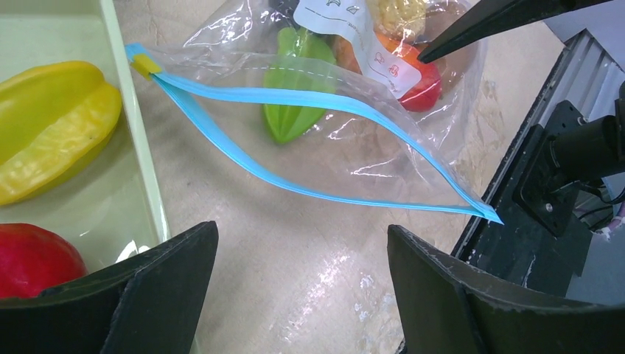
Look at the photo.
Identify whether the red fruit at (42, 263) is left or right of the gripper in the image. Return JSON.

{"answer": "left"}

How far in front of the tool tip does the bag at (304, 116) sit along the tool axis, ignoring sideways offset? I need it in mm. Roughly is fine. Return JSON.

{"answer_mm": 114}

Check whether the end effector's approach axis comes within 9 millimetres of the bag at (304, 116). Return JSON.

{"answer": false}

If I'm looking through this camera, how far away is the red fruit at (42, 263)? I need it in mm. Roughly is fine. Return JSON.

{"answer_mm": 131}

